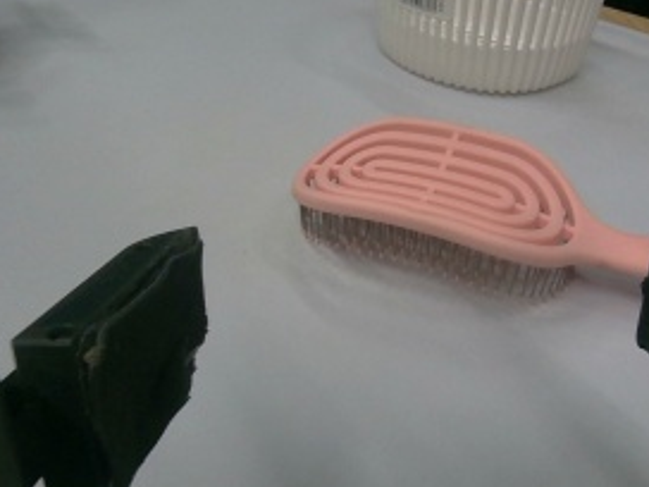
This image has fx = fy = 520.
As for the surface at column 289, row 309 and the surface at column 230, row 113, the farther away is the surface at column 230, row 113.
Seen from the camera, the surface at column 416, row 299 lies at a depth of 201 mm.
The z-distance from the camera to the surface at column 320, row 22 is 420 mm.
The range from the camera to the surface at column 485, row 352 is 181 mm.
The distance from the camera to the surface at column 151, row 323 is 76 mm.
